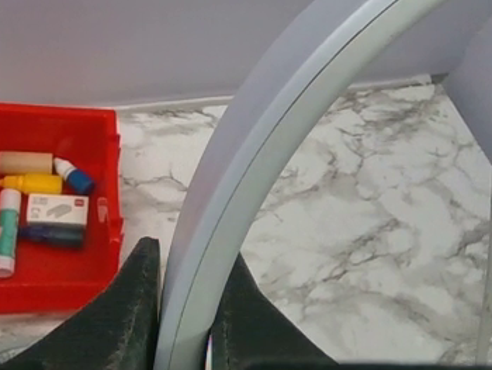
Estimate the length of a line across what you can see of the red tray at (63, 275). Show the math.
True size: about 18.4 cm
Edge pixels: (43, 106), (43, 311)
Size in pixels = 311 - 106 = 205 px
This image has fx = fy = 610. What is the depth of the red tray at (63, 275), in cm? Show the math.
Distance = focal length * true size / size in pixels = 610 * 18.4 / 205 = 54.8 cm
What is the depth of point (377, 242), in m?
0.654
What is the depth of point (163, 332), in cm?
9.5
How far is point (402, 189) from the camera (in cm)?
70.4
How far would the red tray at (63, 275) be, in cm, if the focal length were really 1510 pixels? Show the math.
Distance = focal length * true size / size in pixels = 1510 * 18.4 / 205 = 135.5 cm
